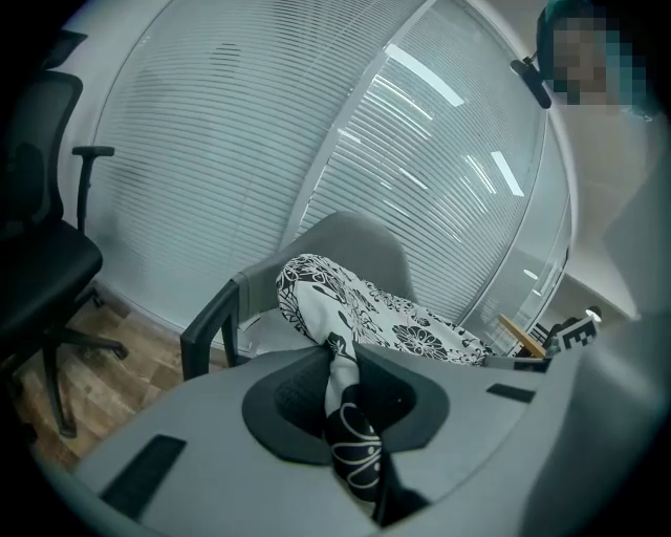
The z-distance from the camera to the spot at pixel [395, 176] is 44.9 cm.
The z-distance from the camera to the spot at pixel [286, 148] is 37.3 cm.
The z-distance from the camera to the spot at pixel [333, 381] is 8.6 cm.
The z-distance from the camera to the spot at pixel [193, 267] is 47.9 cm.
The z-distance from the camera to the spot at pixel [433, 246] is 58.3 cm.
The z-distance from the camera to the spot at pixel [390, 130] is 37.4 cm.
